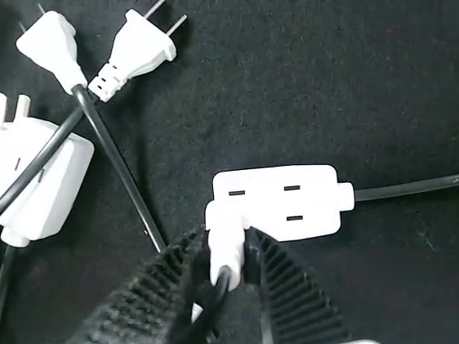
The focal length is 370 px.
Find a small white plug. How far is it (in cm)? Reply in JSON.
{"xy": [48, 42], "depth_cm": 15.8}
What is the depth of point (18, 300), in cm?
18.0
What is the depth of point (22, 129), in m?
0.153
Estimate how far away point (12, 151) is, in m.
0.155
